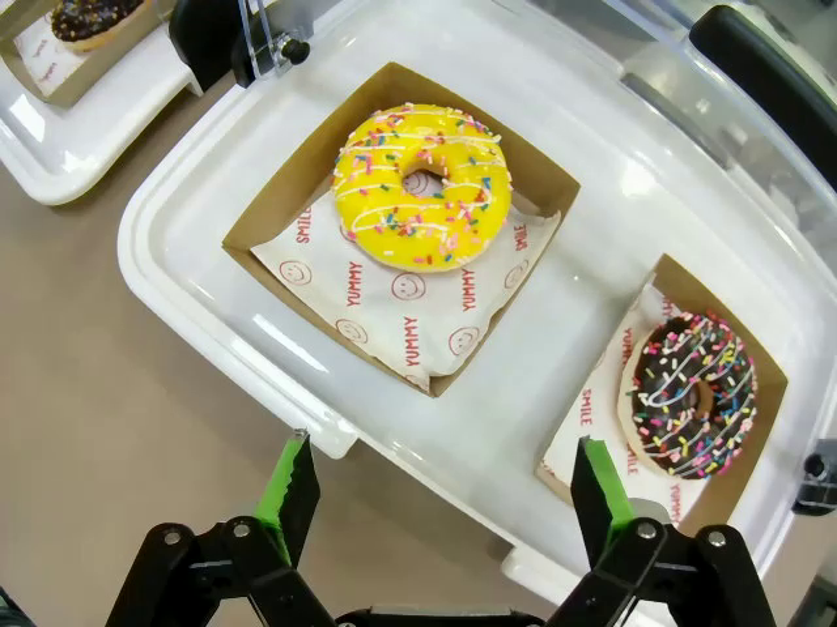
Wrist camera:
### In a horizontally flipped print of this photo, which half, right or left, should you tell a friend to check for the sprinkled donut at column 687, row 395?
left

### From the camera's view, which of right or left makes the statement 'the yellow donut at column 434, row 234 lies to the ___ of the sprinkled donut at column 687, row 395' true?
left

